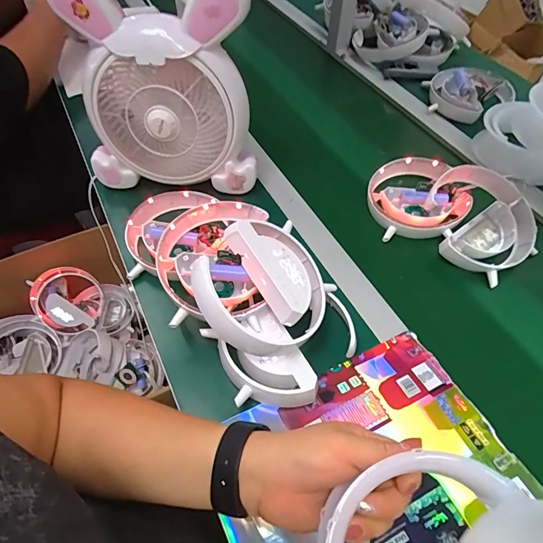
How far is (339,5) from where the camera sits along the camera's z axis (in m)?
0.819

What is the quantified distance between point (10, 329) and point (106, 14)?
0.735m

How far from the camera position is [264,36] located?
709mm

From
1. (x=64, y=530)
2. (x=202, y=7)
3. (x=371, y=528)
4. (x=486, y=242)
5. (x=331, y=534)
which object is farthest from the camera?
(x=486, y=242)

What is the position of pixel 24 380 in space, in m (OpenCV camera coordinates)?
(-0.219, 0.097, 0.333)

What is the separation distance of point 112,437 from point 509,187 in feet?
1.960

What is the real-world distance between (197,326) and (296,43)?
619 millimetres

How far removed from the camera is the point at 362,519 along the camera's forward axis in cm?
25.5

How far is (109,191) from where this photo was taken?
0.640m

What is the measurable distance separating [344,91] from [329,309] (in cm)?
66.4

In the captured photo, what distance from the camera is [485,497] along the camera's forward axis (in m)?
0.241

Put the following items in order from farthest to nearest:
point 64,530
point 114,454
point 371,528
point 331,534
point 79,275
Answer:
point 79,275
point 114,454
point 371,528
point 331,534
point 64,530

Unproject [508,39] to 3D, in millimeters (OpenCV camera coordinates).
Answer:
(997, -975, 1730)

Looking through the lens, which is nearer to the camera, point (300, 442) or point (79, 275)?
point (300, 442)

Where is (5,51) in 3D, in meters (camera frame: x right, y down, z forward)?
(-0.535, -0.439, 0.781)

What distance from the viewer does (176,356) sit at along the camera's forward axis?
0.477 metres

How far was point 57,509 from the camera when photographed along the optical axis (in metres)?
0.201

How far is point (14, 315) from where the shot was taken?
0.988m

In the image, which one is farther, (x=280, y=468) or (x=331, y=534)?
(x=280, y=468)

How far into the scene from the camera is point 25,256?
0.936m

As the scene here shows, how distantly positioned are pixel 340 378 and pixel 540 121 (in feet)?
1.694

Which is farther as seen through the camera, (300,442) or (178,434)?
(178,434)

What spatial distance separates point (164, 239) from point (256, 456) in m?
0.289
